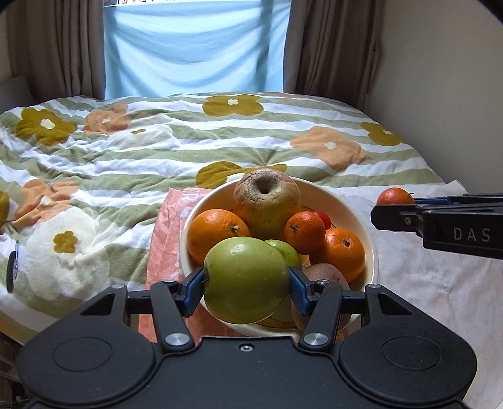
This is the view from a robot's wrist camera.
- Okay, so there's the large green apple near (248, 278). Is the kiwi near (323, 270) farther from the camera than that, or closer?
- Farther.
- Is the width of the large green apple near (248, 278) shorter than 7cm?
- Yes.
